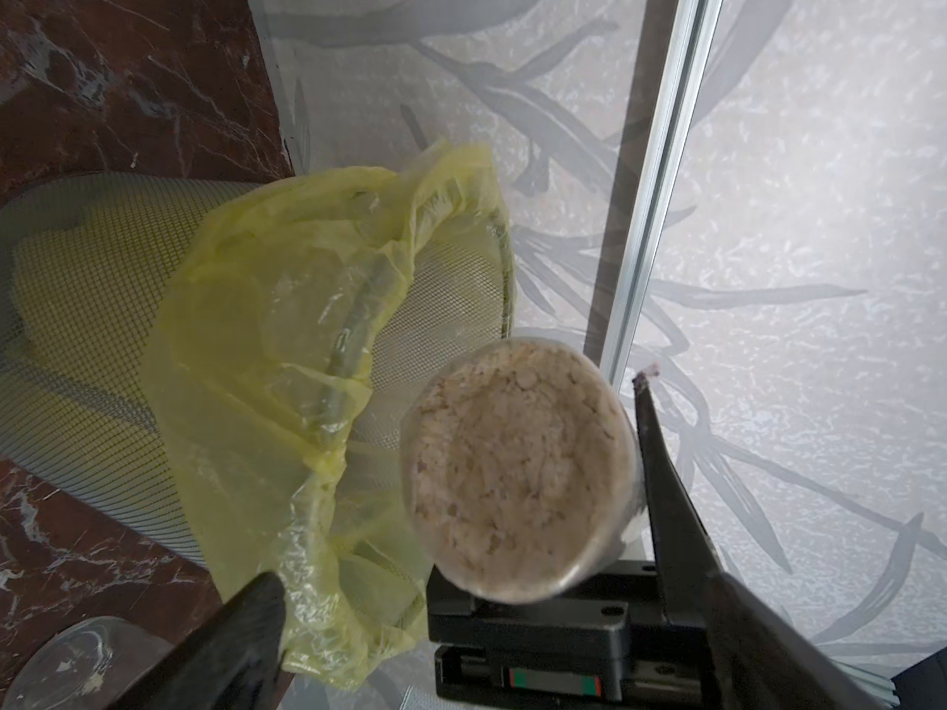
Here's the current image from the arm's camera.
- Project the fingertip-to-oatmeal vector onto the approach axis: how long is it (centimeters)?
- Estimated 2.1 cm.
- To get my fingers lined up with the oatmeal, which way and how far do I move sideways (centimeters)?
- For the oatmeal: 0.5 cm to the right.
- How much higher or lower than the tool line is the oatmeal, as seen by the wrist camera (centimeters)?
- The oatmeal is 1.6 cm up.
